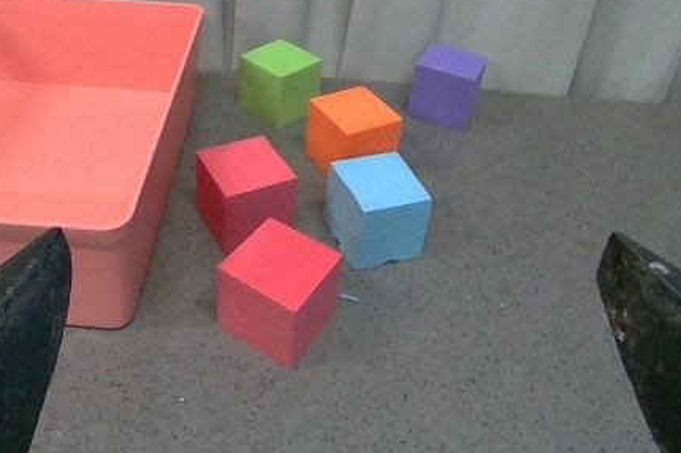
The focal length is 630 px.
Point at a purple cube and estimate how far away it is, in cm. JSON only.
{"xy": [450, 73], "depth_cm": 62.8}
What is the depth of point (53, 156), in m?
0.57
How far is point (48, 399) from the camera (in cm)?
37.7
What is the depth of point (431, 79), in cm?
64.2
